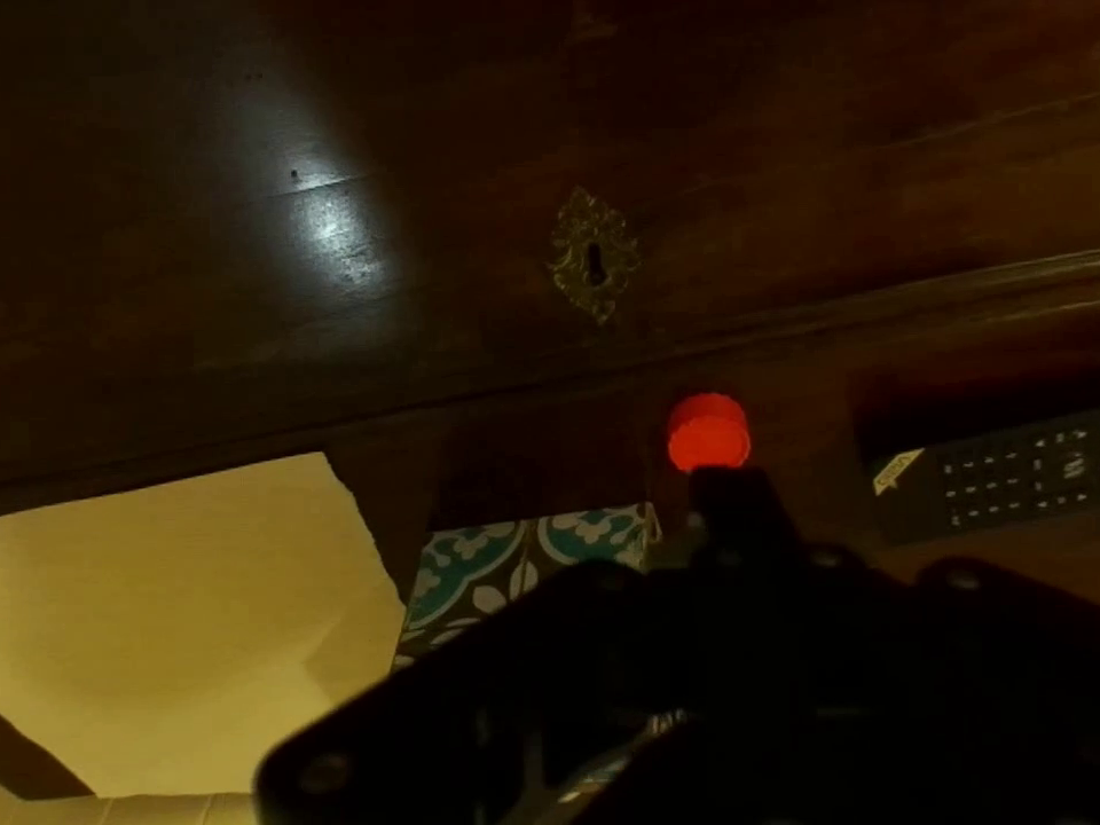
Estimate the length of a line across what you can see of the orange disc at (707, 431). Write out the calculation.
True size ≈ 3.2 cm
Edge pixels: (667, 435), (748, 427)
Size in the image = √((748 - 667)² + (435 - 427)²) = 81 px
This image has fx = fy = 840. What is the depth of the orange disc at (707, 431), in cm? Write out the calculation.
Depth = focal length · true size / size in the image = 840 · 3.2 / 81 = 33.2 cm
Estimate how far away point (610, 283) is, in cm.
31.0
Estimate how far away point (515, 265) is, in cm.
30.8
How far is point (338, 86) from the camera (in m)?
0.272
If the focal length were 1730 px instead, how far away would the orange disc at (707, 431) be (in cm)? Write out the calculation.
Depth = focal length · true size / size in the image = 1730 · 3.2 / 81 = 68.3 cm
